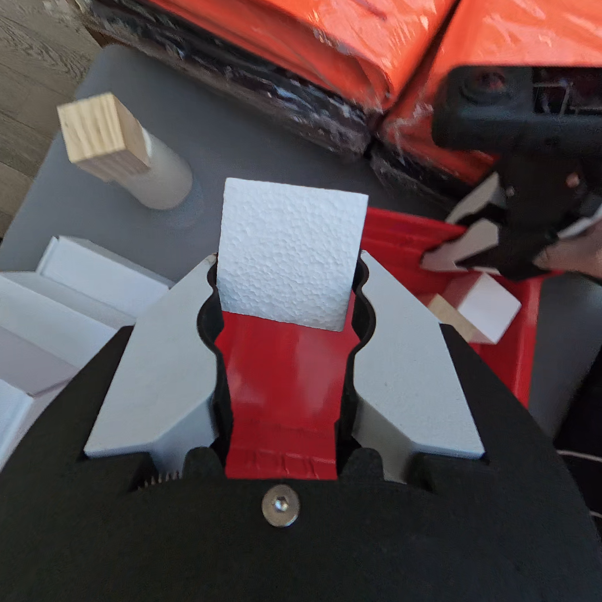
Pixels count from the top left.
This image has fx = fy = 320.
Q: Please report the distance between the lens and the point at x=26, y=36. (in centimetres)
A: 111.7 cm
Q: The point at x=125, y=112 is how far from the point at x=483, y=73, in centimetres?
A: 28.8 cm
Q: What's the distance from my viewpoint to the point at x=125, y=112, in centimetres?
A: 27.9 cm
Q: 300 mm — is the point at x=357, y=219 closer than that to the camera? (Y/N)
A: Y
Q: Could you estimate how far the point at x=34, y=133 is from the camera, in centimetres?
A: 112.6 cm
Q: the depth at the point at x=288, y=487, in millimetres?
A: 54 mm
